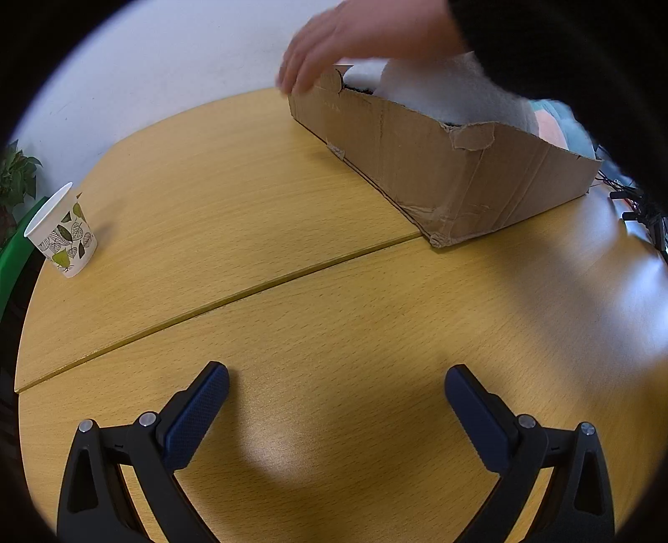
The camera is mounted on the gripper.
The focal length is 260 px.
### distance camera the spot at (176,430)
6.3 centimetres

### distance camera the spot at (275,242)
18.0 centimetres

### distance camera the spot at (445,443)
10.3 centimetres

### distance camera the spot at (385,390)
12.2 centimetres

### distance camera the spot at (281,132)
31.4 centimetres

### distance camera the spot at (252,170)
24.6 centimetres

